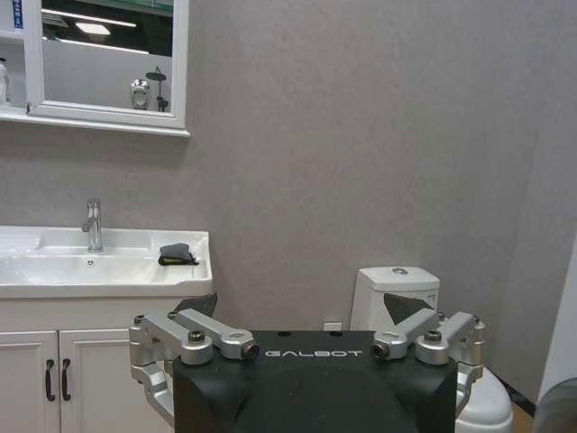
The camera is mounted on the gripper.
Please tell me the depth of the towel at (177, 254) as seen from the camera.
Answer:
1.00 m
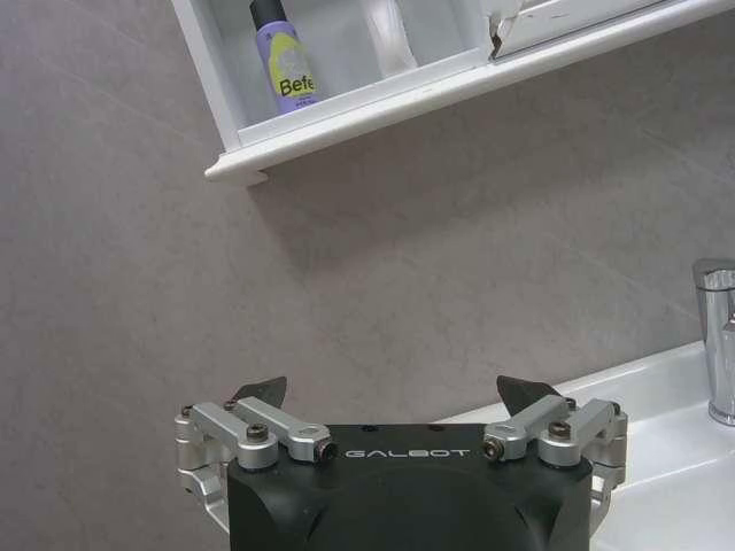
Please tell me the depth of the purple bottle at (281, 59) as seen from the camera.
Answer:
0.33 m
